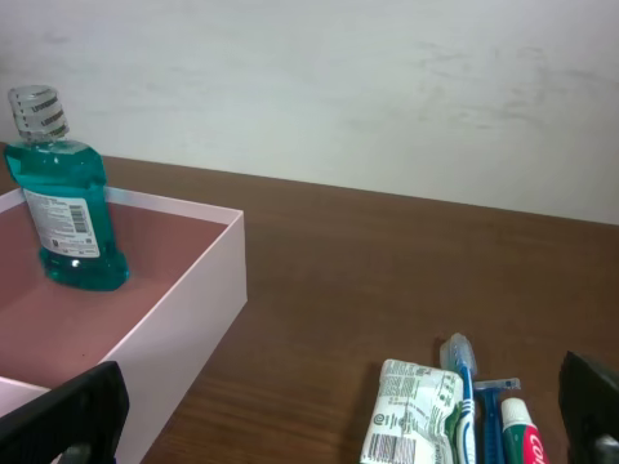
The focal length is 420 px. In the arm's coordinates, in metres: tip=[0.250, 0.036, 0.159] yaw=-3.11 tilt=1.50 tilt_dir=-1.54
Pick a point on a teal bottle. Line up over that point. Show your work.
Teal bottle: pixel (56, 166)
Going straight down, the gripper lands: below the picture
Error right in the picture ~ -0.203 m
Error up in the picture ~ 0.229 m
Picture right, in the arm's axes = (cos(yaw), sin(yaw)) = (cos(-3.11), sin(-3.11)) = (-1.000, -0.032)
Picture up, in the arm's axes = (-sin(yaw), cos(yaw)) = (0.032, -1.000)
Move = error right * picture right + error up * picture up = -0.203 * (-1.000, -0.032) + 0.229 * (0.032, -1.000) = (0.210, -0.223) m
Target = tip + move = (0.250, 0.036) + (0.210, -0.223) = (0.460, -0.187) m
Distance to move = sqrt(0.210**2 + (-0.223)**2) = 0.306 m
Lined up already (within 0.02 m)? 0.306 >= 0.02, so no
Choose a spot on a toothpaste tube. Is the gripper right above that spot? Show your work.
Toothpaste tube: pixel (520, 433)
Going straight down, the gripper lands: below the picture
Error right in the picture ~ 0.130 m
Error up in the picture ~ 0.100 m
Picture right, in the arm's axes = (cos(yaw), sin(yaw)) = (cos(-3.11), sin(-3.11)) = (-1.000, -0.032)
Picture up, in the arm's axes = (-sin(yaw), cos(yaw)) = (0.032, -1.000)
Move = error right * picture right + error up * picture up = 0.130 * (-1.000, -0.032) + 0.100 * (0.032, -1.000) = (-0.127, -0.104) m
Target = tip + move = (0.250, 0.036) + (-0.127, -0.104) = (0.123, -0.068) m
Distance to move = sqrt((-0.127)**2 + (-0.104)**2) = 0.164 m
Lined up (within 0.02 m)? 0.164 >= 0.02, so no
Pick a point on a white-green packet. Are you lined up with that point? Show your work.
White-green packet: pixel (414, 418)
Going straight down, the gripper lands: below the picture
Error right in the picture ~ 0.061 m
Error up in the picture ~ 0.097 m
Picture right, in the arm's axes = (cos(yaw), sin(yaw)) = (cos(-3.11), sin(-3.11)) = (-1.000, -0.032)
Picture up, in the arm's axes = (-sin(yaw), cos(yaw)) = (0.032, -1.000)
Move = error right * picture right + error up * picture up = 0.061 * (-1.000, -0.032) + 0.097 * (0.032, -1.000) = (-0.058, -0.099) m
Target = tip + move = (0.250, 0.036) + (-0.058, -0.099) = (0.192, -0.063) m
Distance to move = sqrt((-0.058)**2 + (-0.099)**2) = 0.115 m
Lined up (within 0.02 m)? 0.115 >= 0.02, so no
